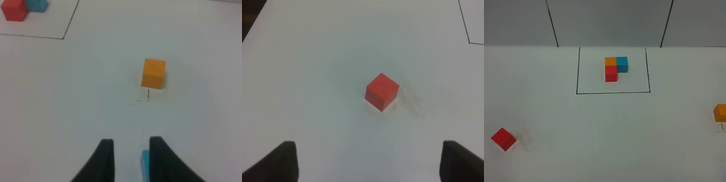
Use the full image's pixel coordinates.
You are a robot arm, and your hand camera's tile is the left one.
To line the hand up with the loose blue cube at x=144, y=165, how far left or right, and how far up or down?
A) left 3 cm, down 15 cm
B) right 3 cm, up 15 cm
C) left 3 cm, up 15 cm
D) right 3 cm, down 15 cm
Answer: D
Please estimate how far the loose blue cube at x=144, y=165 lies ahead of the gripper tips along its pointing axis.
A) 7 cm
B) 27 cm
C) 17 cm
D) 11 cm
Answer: C
